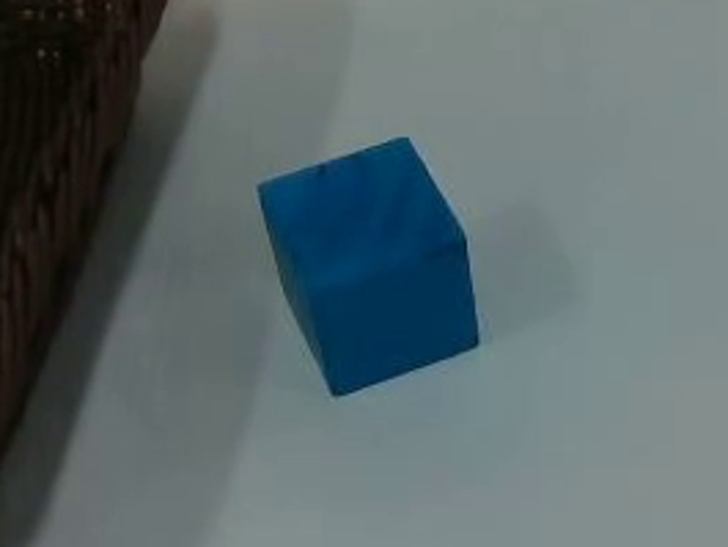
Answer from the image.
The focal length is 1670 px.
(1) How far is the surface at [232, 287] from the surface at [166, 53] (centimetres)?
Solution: 12.7 cm
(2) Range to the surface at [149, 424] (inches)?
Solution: 20.2 in
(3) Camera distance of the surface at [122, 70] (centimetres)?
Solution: 53.0 cm
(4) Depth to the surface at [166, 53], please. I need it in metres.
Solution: 0.639 m
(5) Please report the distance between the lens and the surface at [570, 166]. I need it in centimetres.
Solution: 57.0 cm
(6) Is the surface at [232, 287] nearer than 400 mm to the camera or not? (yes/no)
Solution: no
